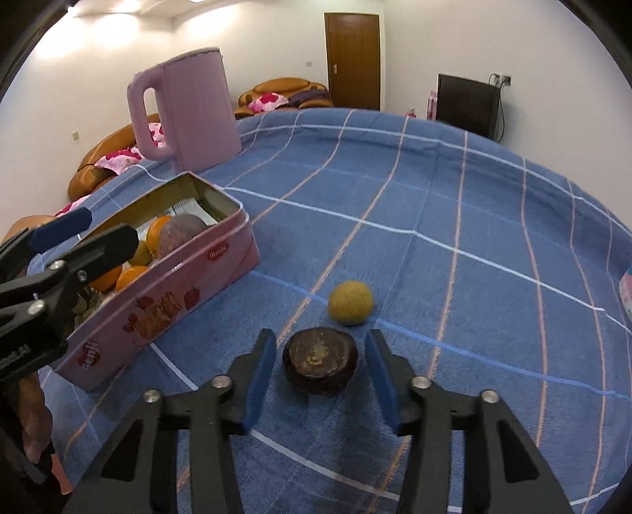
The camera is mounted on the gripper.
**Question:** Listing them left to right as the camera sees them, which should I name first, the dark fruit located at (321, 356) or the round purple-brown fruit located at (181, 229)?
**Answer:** the round purple-brown fruit

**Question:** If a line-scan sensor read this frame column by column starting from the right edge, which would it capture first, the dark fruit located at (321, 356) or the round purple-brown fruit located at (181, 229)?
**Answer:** the dark fruit

